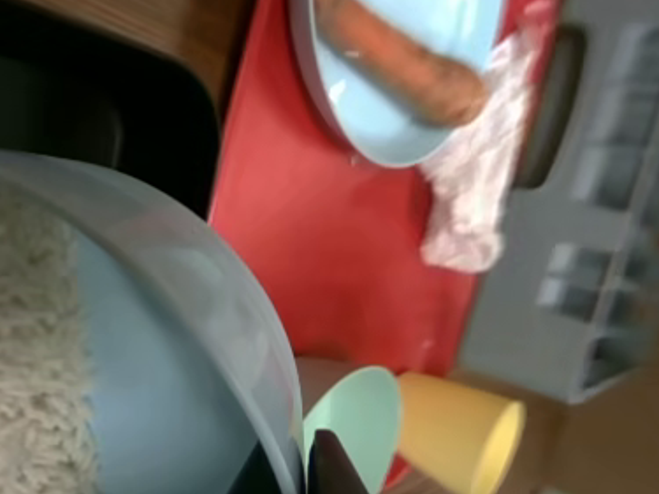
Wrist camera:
> pos of the carrot relative to cam, x right, y down, z forward, in mm
[63, -89, 286]
